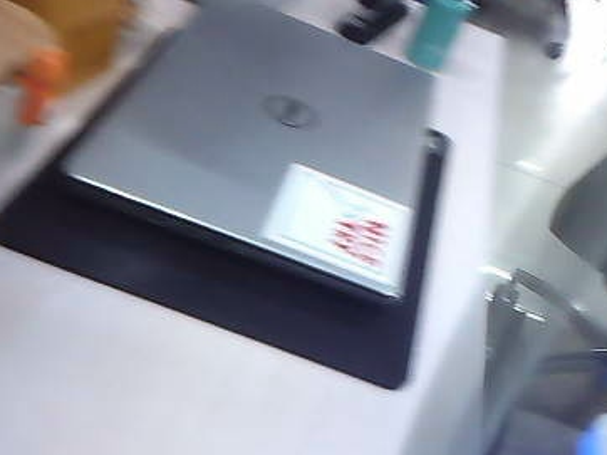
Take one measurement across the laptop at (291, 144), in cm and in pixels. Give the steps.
Actual span ~ 22.8 cm
Edges: (130, 83), (418, 193)
Span in pixels = sqrt((418 - 130)**2 + (193 - 83)**2) = 308 px
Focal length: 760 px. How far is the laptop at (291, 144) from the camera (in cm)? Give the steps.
Distance = focal length * actual span / span in pixels = 760 * 22.8 / 308 = 56.3 cm
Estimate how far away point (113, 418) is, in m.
0.388
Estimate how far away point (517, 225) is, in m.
2.028
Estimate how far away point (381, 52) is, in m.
0.777
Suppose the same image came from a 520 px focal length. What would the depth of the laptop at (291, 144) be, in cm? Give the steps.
Distance = focal length * actual span / span in pixels = 520 * 22.8 / 308 = 38.5 cm
